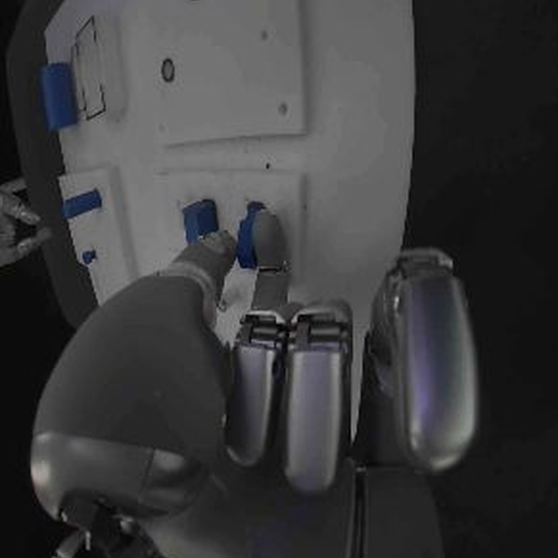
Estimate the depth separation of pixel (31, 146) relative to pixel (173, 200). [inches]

about 5.6 in

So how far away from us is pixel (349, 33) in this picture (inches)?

about 4.0 in

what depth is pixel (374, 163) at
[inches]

about 4.7 in

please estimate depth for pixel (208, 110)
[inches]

about 5.3 in

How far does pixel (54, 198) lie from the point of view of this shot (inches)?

about 12.4 in

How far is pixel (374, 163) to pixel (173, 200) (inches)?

about 5.2 in

